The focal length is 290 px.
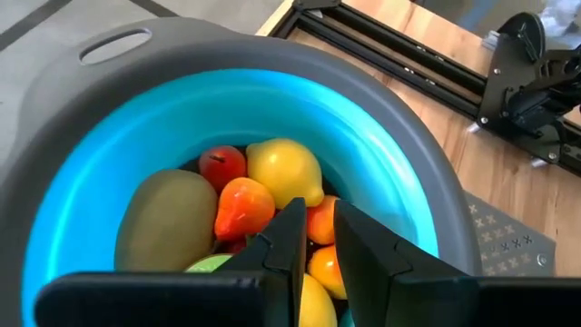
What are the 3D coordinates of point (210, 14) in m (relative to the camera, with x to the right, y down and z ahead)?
(-0.437, -0.805, 1.558)

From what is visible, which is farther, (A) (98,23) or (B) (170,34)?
(A) (98,23)

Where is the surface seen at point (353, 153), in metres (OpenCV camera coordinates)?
(0.036, -0.008, 0.176)

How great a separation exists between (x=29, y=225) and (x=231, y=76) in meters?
0.11

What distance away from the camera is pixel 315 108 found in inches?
6.83

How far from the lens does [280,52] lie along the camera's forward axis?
0.520 feet

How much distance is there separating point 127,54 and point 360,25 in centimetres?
40.3

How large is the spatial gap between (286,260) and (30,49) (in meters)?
1.80

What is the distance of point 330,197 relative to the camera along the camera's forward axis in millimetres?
183

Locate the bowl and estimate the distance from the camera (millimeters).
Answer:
[273, 194], 171 millimeters

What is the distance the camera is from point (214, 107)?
173 mm

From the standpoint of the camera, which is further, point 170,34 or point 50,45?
point 50,45

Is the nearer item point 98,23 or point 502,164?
point 502,164

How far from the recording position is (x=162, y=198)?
146 millimetres

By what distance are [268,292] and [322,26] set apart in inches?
18.35

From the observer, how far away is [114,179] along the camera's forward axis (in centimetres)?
14.9

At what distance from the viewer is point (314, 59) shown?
0.16 m

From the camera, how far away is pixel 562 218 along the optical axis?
40.3 cm
